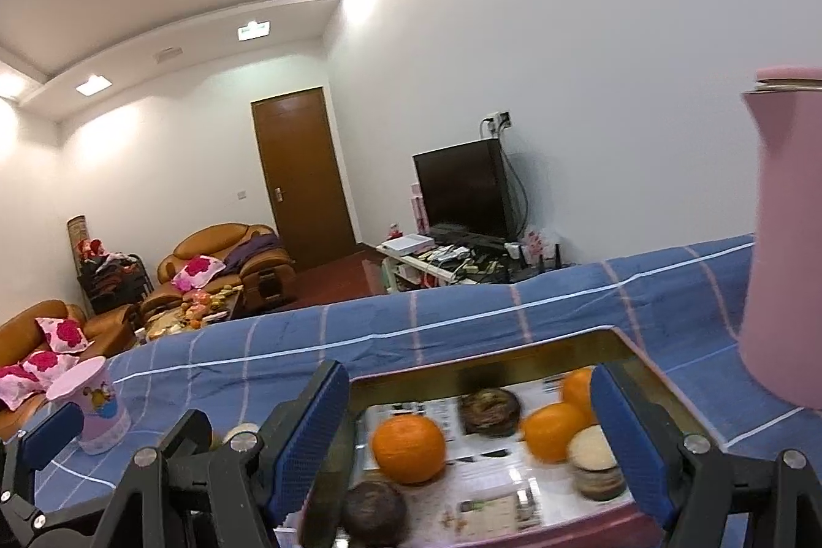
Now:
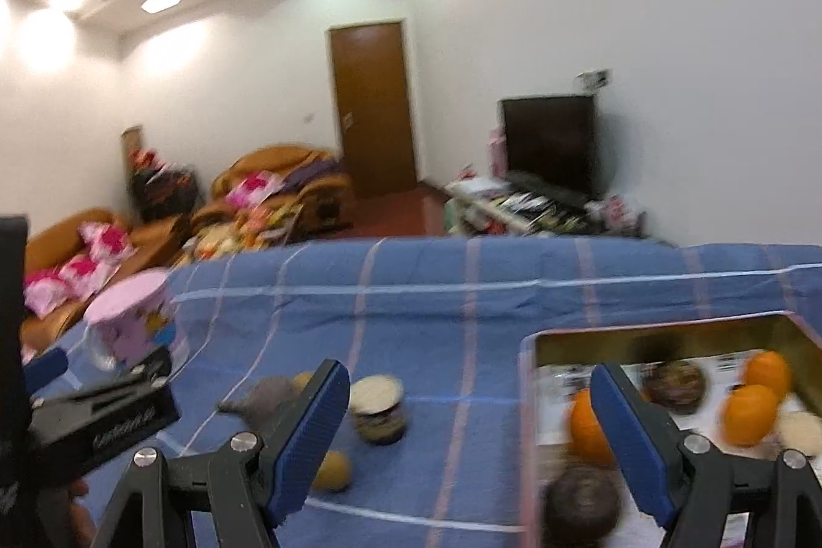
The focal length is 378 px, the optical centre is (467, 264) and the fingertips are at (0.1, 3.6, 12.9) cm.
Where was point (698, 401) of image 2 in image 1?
[506, 424]
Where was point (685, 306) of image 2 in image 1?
[508, 337]
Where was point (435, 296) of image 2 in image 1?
[297, 357]
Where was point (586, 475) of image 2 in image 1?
[373, 489]
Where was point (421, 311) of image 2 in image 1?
[288, 370]
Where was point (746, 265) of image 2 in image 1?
[578, 286]
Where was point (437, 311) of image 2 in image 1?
[299, 369]
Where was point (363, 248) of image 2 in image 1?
[250, 323]
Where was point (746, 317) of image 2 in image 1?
[559, 338]
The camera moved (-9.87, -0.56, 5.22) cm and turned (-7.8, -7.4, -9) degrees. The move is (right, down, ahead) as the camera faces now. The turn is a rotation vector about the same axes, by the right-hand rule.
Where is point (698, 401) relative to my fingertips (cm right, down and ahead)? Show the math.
Same point in image 1: (506, 424)
Lens distortion: too large to triangulate
Depth ~ 18.6 cm
Right of the camera ~ 14.0 cm
Down from the camera ~ 8.3 cm
From the fingertips = (right, down, depth) - fingertips = (14.0, 8.3, 18.6) - (0.1, 3.6, 12.9) = (13.9, 4.7, 5.7) cm
Is that point where the fingertips would close? no
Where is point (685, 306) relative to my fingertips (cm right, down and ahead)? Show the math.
Same point in image 1: (508, 337)
Lens distortion: too large to triangulate
Depth ~ 25.0 cm
Right of the camera ~ 16.5 cm
Down from the camera ~ 3.1 cm
From the fingertips = (right, down, depth) - fingertips = (16.5, 3.1, 25.0) - (0.1, 3.6, 12.9) = (16.4, -0.5, 12.1) cm
Is that point where the fingertips would close? no
